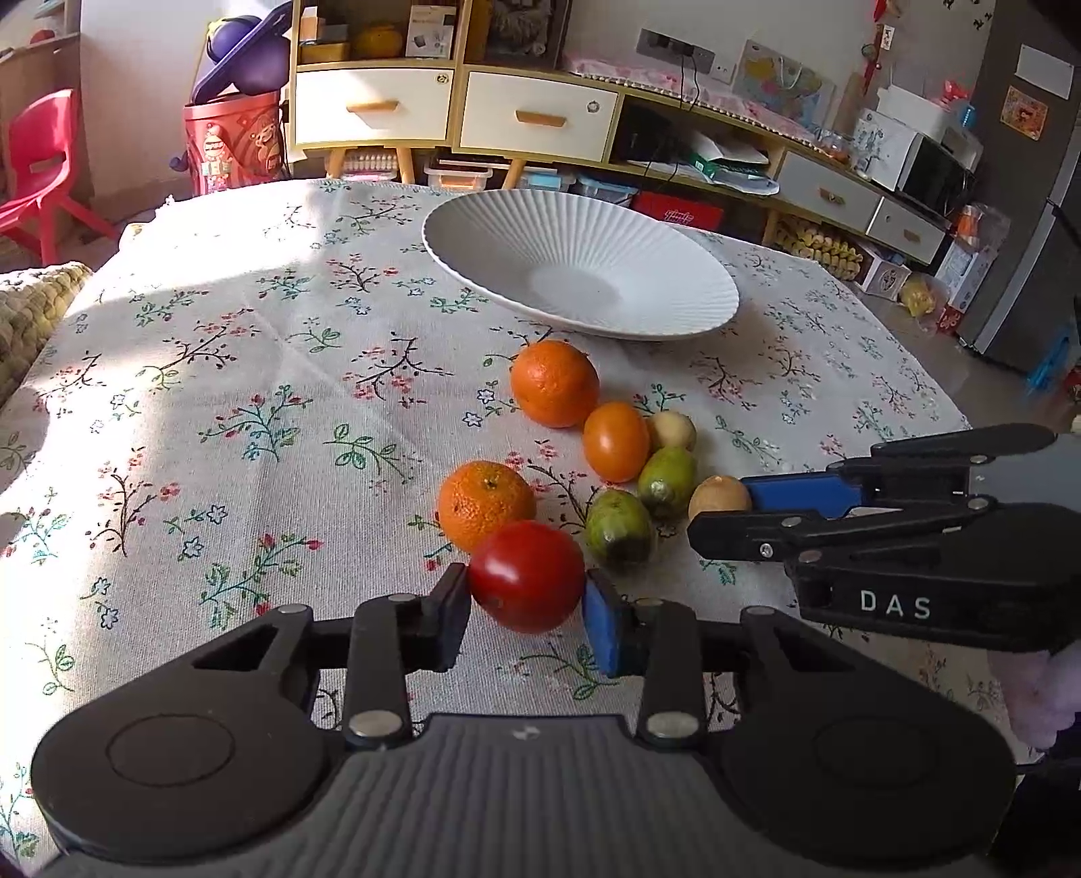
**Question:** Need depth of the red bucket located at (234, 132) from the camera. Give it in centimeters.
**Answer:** 83.2 cm

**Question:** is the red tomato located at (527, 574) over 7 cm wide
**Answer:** No

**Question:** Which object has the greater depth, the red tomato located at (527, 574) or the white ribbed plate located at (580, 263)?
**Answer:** The white ribbed plate

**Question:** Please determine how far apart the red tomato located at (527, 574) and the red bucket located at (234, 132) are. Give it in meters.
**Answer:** 1.251 m

